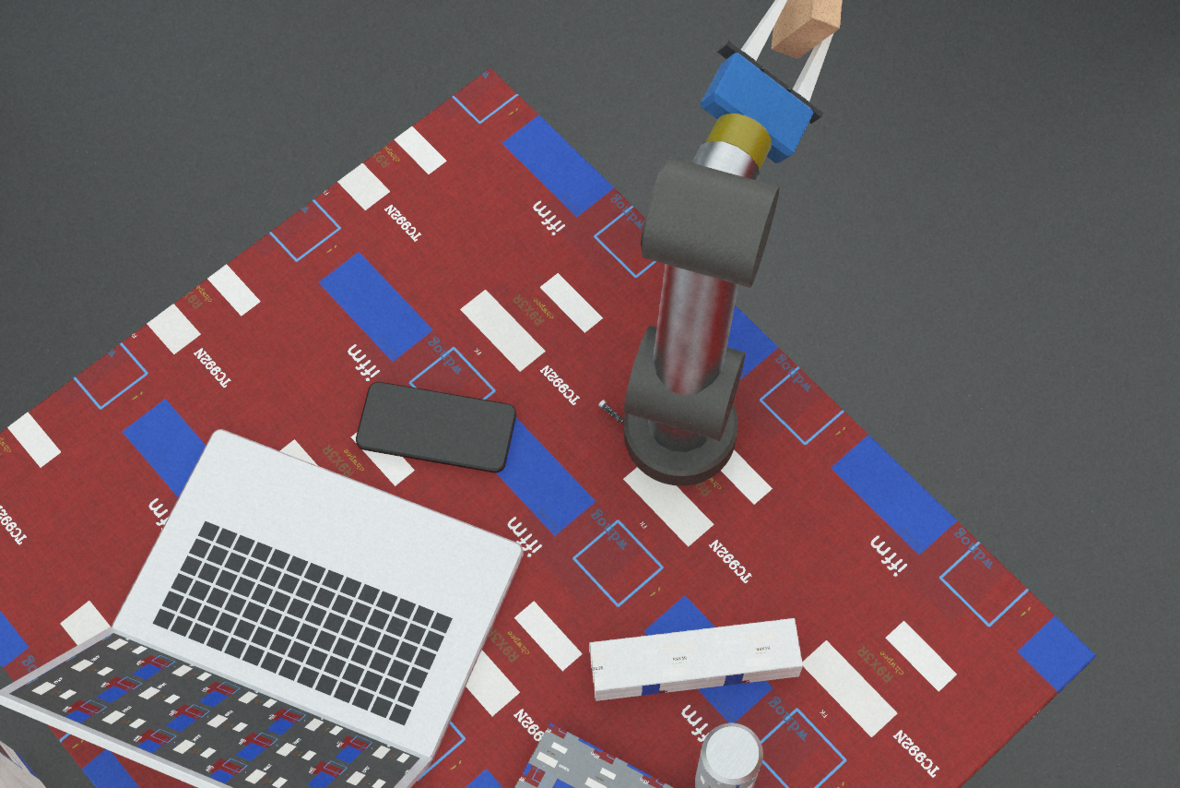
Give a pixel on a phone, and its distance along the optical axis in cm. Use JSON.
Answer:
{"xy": [436, 426], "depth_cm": 180.9}

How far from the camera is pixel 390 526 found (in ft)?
5.787

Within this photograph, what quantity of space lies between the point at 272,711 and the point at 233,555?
172mm

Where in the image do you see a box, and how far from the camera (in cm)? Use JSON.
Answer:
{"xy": [695, 659], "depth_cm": 168.1}

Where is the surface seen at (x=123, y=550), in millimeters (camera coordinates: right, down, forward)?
(-454, 152, 1769)

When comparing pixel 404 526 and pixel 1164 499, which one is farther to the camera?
pixel 1164 499

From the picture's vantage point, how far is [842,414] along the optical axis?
5.969 feet

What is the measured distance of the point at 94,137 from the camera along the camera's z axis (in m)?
2.871

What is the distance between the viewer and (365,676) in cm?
170.4

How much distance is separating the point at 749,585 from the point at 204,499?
21.16 inches

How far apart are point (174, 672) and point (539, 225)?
0.592 metres

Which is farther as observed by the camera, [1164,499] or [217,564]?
[1164,499]

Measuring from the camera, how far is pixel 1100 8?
2951 millimetres

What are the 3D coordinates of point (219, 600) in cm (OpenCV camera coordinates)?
(-35.4, 19.7, 173.5)

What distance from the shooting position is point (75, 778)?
246.7 cm

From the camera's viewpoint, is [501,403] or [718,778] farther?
[501,403]

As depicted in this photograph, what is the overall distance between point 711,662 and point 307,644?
38.1 centimetres

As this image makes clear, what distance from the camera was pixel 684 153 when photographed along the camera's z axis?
2.849m

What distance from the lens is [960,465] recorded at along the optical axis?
2.637 m
